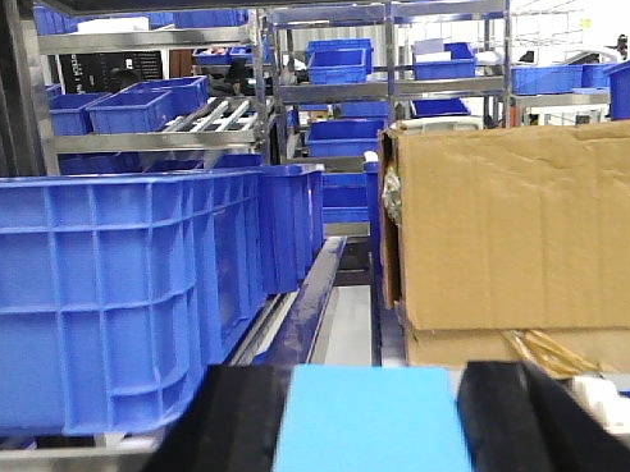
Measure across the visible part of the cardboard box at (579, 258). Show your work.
Real size ≈ 18.0 cm
Opposite edges: (579, 127), (579, 371)
Size in pixels = 371 − 127 = 244 px
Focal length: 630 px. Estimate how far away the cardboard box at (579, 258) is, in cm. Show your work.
Depth = focal length × real size ÷ size in pixels = 630 × 18.0 ÷ 244 = 46.5 cm
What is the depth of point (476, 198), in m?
0.467
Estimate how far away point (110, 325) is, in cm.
38.0
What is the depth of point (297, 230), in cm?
81.9
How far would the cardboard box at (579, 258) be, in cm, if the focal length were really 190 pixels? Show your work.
Depth = focal length × real size ÷ size in pixels = 190 × 18.0 ÷ 244 = 14.0 cm
